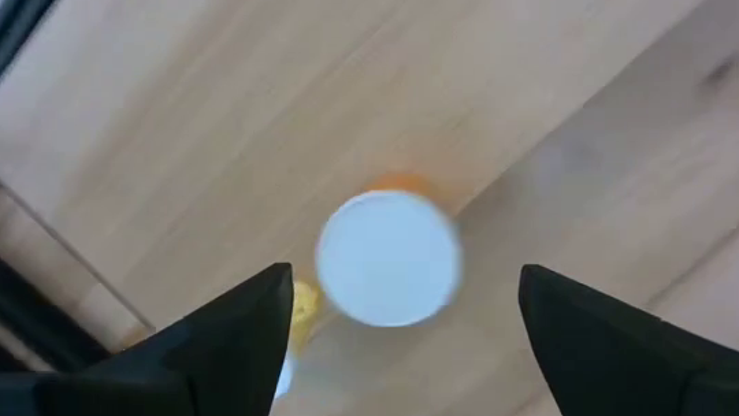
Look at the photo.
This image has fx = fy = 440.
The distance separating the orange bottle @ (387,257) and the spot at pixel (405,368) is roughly 150 millimeters.
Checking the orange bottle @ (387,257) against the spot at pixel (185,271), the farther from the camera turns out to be the spot at pixel (185,271).
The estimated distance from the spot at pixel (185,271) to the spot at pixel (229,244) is 29 millimeters.
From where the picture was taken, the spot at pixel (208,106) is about 203 millimeters away.
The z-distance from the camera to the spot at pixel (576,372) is 82 millimeters.
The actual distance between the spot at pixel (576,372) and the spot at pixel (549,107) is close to 136 millimeters.
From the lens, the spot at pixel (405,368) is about 269 millimeters away.
